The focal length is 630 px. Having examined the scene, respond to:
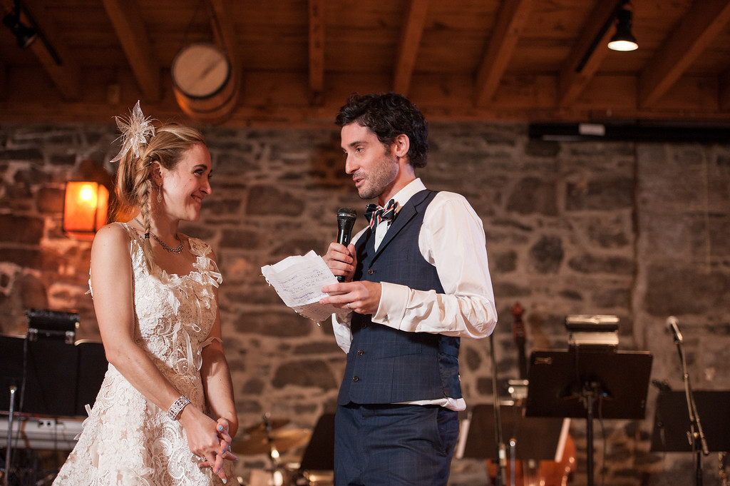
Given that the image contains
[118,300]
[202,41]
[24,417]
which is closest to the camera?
[118,300]

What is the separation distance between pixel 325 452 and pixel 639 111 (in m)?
3.69

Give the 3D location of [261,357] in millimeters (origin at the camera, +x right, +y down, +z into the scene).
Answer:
(-802, 888, 4910)

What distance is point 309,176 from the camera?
5133mm

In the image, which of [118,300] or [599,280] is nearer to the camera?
[118,300]

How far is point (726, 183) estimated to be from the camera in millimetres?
5160

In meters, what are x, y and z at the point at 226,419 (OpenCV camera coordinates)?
(-0.43, 0.54, 1.96)

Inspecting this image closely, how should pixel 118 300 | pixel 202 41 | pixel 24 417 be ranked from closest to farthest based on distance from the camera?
1. pixel 118 300
2. pixel 24 417
3. pixel 202 41

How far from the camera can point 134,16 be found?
444 centimetres

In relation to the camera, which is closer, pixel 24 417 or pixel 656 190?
pixel 24 417

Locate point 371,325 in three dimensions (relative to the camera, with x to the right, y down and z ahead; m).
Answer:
(0.02, 0.26, 2.02)

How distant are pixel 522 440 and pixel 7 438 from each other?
297 cm

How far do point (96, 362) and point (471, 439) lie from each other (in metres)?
2.16

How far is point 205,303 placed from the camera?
207 cm

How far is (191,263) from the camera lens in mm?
2158

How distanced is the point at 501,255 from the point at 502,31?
1715mm

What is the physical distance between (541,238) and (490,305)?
133 inches

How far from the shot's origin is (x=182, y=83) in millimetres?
4074

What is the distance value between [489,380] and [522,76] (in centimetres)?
246

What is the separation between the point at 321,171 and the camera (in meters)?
5.14

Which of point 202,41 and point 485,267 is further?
point 202,41

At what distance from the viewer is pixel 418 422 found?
1.85 metres

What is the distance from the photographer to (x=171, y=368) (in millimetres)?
1914
